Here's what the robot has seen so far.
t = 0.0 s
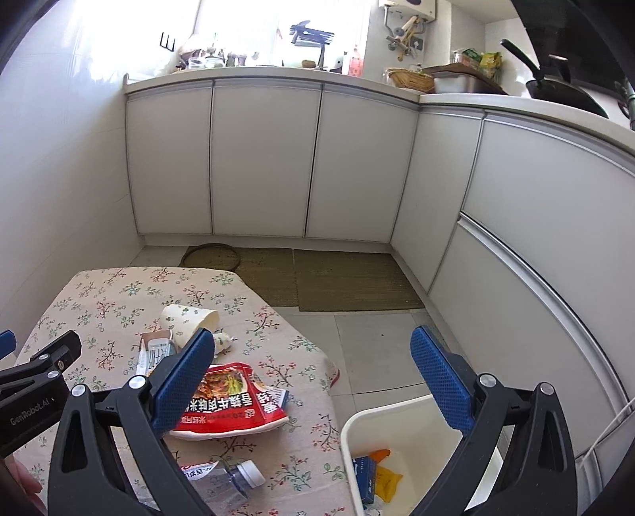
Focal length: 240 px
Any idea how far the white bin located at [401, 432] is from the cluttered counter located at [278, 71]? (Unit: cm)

105.2 cm

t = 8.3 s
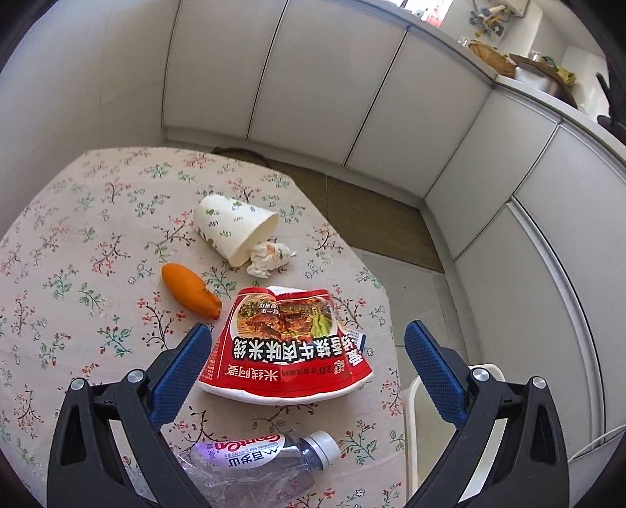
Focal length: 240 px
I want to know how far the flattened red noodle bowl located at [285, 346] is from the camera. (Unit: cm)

16.0 cm

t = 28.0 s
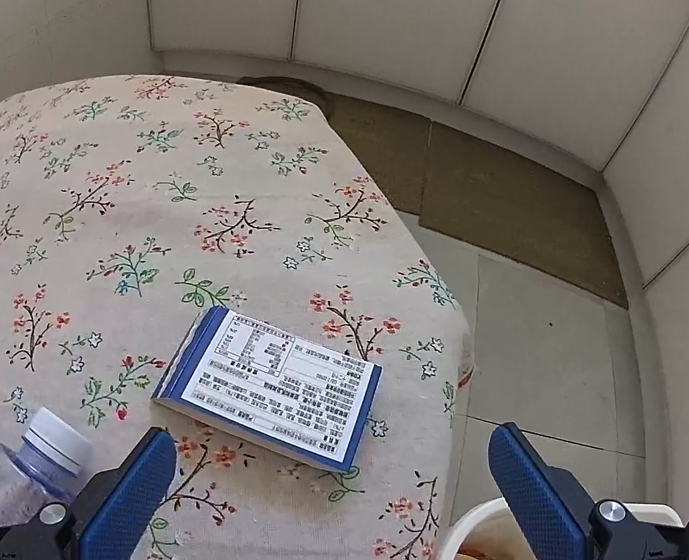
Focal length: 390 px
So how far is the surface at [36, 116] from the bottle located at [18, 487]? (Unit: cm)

39.0 cm

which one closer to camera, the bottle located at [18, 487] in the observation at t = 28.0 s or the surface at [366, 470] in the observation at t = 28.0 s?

the bottle located at [18, 487] in the observation at t = 28.0 s

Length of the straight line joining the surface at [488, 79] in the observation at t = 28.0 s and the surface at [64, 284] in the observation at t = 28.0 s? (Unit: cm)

84.9 cm

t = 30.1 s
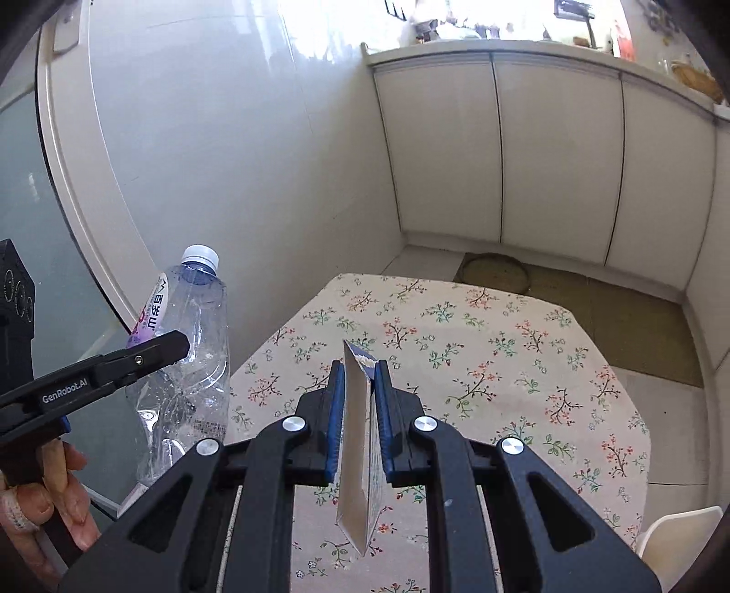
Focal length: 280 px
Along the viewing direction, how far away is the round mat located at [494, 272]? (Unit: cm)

88.4 cm

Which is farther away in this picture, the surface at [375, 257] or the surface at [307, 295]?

the surface at [375, 257]

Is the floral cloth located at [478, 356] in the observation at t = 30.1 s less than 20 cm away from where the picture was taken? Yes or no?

no

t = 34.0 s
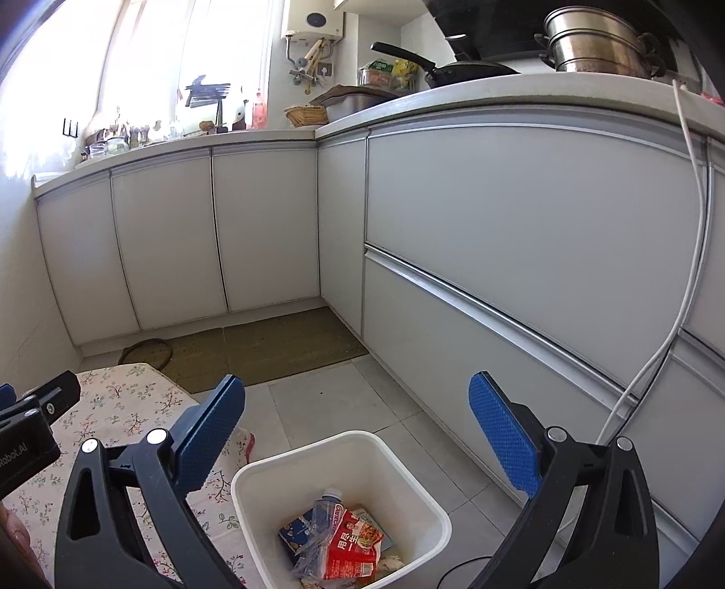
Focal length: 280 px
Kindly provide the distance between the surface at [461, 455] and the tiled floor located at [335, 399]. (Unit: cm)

38.5 cm

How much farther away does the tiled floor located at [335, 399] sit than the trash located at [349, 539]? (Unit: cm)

43.7 cm

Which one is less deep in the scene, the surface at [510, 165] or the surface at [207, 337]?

the surface at [510, 165]

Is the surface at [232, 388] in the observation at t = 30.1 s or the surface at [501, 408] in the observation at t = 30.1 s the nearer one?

the surface at [501, 408] in the observation at t = 30.1 s

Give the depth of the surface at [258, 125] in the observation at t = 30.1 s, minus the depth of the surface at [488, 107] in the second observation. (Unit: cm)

-10.4 cm

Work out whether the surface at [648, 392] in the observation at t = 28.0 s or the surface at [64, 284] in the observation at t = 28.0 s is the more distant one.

the surface at [648, 392] in the observation at t = 28.0 s

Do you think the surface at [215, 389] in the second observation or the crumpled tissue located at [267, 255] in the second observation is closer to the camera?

the surface at [215, 389] in the second observation

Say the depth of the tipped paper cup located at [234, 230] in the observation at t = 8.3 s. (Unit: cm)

23.9 cm

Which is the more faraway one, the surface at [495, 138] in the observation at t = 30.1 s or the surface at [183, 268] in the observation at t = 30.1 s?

the surface at [495, 138] in the observation at t = 30.1 s

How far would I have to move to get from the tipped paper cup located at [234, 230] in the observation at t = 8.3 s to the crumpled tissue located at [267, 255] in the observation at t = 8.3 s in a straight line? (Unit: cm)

4.3 cm

